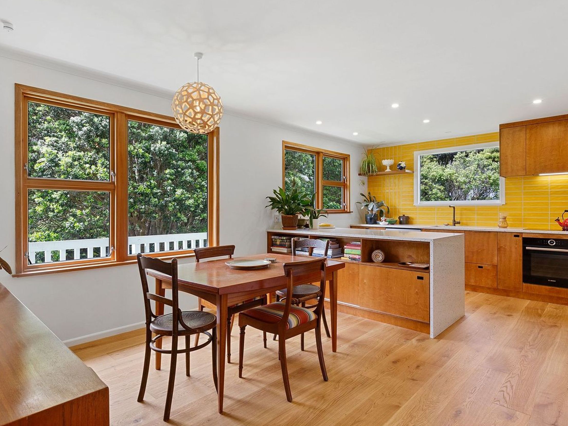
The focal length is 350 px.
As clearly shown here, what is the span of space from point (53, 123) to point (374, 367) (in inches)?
129

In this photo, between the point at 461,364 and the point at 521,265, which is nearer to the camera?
the point at 461,364

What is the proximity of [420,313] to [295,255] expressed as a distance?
53.7 inches

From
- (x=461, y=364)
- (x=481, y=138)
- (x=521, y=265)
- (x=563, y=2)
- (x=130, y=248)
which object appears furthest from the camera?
(x=481, y=138)

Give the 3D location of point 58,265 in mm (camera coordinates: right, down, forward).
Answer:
(-1919, 443, 2935)

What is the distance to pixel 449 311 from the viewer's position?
350 cm

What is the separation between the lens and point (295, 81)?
10.6 feet

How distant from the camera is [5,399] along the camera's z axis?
0.69 meters

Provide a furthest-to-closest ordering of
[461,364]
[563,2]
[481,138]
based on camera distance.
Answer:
[481,138] → [461,364] → [563,2]

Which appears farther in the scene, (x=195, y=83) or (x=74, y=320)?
(x=74, y=320)

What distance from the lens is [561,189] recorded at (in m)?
4.72

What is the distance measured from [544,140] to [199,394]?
16.4 ft

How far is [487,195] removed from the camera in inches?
212

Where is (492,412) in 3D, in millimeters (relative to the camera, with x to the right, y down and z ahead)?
(1215, 1159, 2062)

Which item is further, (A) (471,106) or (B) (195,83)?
(A) (471,106)

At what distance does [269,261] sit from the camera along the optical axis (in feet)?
8.98

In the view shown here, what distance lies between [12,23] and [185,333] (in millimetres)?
2244

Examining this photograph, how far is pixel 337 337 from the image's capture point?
3201 millimetres

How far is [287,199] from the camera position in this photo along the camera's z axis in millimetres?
4596

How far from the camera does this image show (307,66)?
288 cm

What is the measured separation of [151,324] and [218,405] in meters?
0.62

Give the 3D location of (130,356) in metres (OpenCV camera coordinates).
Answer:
(-1.22, 1.15, 2.77)

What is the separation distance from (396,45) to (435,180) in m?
3.82
